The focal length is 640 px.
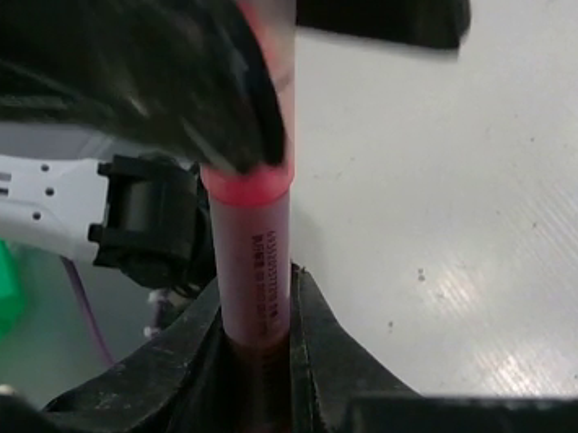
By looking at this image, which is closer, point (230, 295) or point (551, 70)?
point (230, 295)

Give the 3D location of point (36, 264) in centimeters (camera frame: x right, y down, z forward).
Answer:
(-30.5, 5.8, 77.1)

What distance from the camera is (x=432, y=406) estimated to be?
0.112ft

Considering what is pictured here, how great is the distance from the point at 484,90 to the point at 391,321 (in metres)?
0.179

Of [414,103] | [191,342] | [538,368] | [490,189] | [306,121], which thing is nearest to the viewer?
[191,342]

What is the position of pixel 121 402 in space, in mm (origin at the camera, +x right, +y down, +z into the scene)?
(-19, 22, 74)

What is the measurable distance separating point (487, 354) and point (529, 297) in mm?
45

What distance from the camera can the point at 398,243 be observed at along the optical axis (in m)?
0.468

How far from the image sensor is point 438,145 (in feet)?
1.542

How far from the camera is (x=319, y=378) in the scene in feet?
0.278

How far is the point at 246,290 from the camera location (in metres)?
0.102

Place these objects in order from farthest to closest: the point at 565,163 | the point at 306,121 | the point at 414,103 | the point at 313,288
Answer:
the point at 306,121
the point at 414,103
the point at 565,163
the point at 313,288

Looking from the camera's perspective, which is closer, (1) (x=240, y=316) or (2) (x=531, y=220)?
(1) (x=240, y=316)

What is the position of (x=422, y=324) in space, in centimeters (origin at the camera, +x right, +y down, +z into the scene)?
(9.1, 7.4, 43.8)

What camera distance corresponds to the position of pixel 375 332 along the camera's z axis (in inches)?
18.06

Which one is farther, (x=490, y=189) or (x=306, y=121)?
(x=306, y=121)

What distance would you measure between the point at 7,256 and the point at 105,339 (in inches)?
8.39

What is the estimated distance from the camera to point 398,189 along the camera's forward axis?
18.95 inches

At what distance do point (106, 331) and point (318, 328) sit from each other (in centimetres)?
58.8

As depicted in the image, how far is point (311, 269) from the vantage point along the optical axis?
1.683ft

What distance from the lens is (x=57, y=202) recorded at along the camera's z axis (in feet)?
1.414

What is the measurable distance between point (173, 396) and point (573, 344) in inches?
13.78

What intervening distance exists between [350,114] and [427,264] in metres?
0.153
